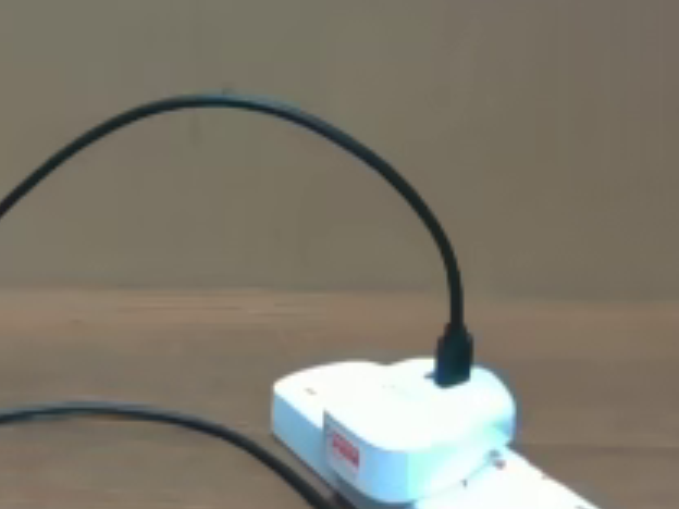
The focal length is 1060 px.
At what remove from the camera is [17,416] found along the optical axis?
1.554 feet

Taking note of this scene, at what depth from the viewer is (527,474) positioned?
0.414 m

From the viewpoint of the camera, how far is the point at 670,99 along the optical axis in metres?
0.621

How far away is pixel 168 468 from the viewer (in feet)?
1.467

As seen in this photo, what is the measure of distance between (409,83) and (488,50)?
0.043m

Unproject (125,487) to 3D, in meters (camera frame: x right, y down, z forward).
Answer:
(-0.089, 0.097, 0.428)

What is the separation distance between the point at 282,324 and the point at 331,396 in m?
0.174

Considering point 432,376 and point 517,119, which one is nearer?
point 432,376

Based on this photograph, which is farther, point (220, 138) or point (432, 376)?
point (220, 138)

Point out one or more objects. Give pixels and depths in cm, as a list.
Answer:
- cardboard wall [380, 11]: 58.4 cm
- white adapter [396, 422]: 39.3 cm

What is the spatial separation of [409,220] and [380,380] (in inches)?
8.75

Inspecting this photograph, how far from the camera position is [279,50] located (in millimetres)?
584

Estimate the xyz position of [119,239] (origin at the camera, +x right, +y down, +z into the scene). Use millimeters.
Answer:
(-129, -9, 611)

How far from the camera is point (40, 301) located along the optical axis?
592 millimetres

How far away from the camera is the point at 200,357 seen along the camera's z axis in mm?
545

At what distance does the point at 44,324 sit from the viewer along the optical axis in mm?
565

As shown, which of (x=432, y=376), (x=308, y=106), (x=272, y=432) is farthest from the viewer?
(x=308, y=106)

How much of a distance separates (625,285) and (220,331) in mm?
241
